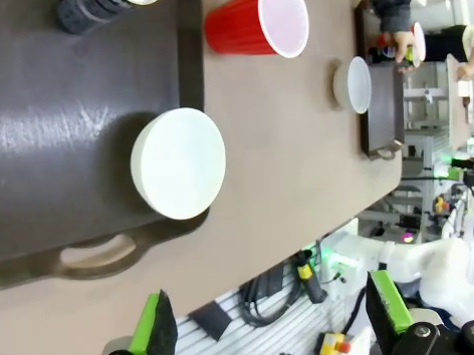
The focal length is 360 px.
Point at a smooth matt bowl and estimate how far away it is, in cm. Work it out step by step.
Location: (178, 158)
Opposite edges: (178, 109), (178, 219)
Span in the image = 219 - 109 = 110 px
True span ≈ 10.9 cm
Depth = focal length × true span / span in the image = 360 × 10.9 / 110 = 35.7 cm
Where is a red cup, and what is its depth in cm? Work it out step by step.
Location: (278, 8)
Opposite edges: (211, 11), (308, 18)
Span in the image = √((308 - 211)² + (18 - 11)²) = 97 px
True span ≈ 12.3 cm
Depth = focal length × true span / span in the image = 360 × 12.3 / 97 = 45.6 cm
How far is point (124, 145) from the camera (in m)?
0.364
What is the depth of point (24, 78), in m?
0.277
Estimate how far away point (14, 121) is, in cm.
27.3
